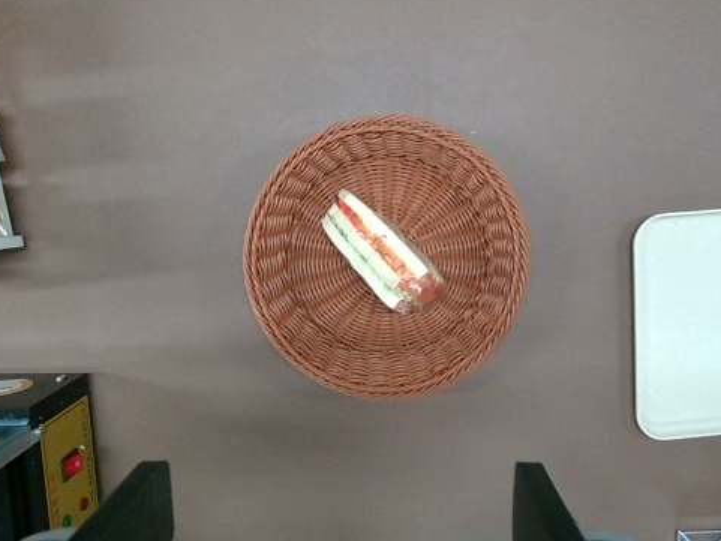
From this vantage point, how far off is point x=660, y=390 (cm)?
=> Point x=660, y=390 sits about 62.4 cm away.
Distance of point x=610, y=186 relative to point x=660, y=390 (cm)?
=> roughly 23.3 cm
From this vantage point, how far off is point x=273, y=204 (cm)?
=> Its depth is about 56.5 cm.
